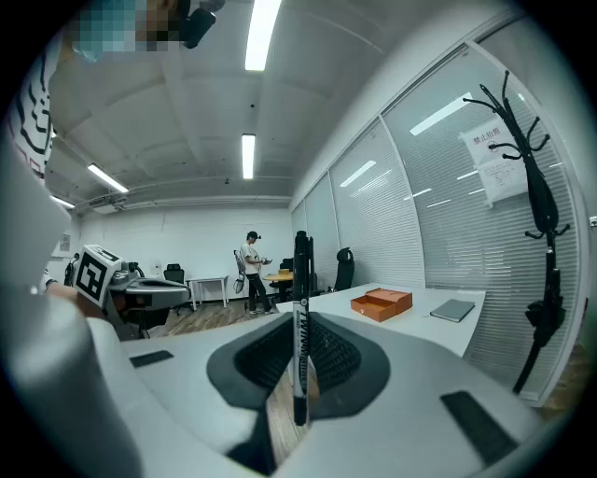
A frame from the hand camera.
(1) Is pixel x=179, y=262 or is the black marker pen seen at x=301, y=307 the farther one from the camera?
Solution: pixel x=179, y=262
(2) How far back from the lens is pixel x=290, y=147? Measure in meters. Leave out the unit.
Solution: 3.028
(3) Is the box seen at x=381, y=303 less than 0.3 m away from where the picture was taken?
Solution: No.
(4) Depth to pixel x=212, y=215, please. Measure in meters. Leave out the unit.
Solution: 3.638
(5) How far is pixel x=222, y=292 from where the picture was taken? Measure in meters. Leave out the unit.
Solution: 3.117
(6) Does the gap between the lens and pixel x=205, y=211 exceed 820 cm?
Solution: No.
